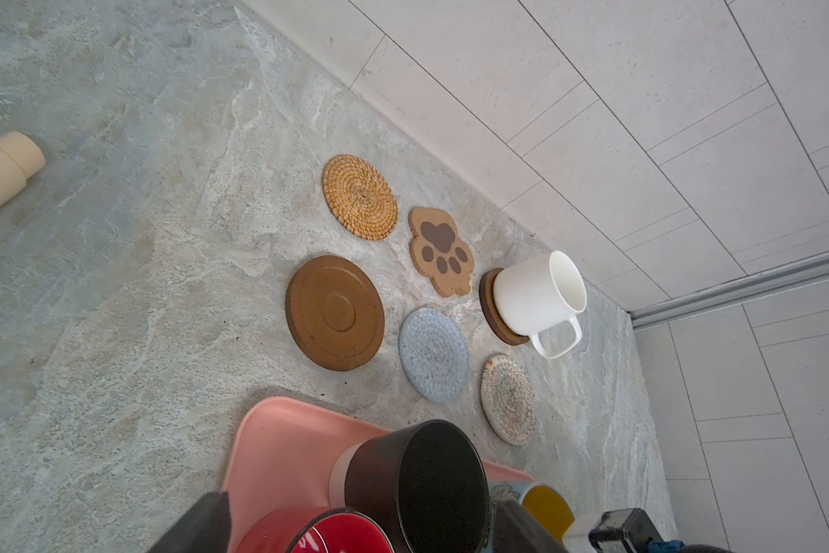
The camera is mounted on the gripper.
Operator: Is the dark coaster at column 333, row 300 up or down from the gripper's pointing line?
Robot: down
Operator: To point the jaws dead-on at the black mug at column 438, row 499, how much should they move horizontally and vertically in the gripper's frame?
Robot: right 0.063 m; down 0.182 m
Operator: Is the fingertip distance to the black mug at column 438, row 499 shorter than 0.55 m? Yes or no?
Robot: yes
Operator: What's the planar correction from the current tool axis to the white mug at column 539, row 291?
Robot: right 0.230 m; down 0.122 m
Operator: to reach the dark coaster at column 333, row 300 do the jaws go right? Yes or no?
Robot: no
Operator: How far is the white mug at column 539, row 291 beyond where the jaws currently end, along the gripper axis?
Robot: 0.364 m
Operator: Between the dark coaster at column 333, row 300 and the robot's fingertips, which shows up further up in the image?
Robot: the dark coaster at column 333, row 300
